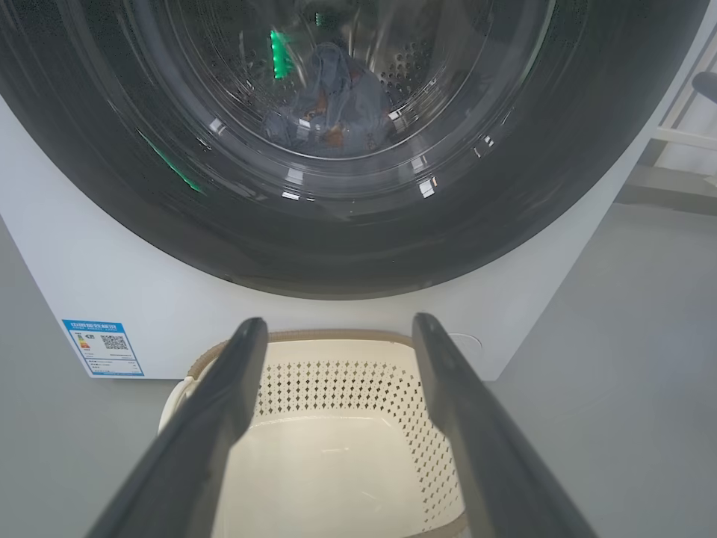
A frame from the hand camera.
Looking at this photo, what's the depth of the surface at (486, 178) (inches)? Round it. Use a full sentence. The surface at (486, 178) is at a depth of 12 in.
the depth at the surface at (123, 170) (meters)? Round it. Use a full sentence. The estimated depth of the surface at (123, 170) from the camera is 0.26 m.
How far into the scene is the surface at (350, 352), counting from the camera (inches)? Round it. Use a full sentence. Seen from the camera, the surface at (350, 352) lies at a depth of 17 in.
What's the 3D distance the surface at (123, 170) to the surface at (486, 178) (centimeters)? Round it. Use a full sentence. The vector from the surface at (123, 170) to the surface at (486, 178) has a length of 28 cm.
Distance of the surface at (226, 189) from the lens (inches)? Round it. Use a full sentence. The surface at (226, 189) lies at roughly 12 in from the camera.
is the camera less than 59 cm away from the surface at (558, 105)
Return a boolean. true
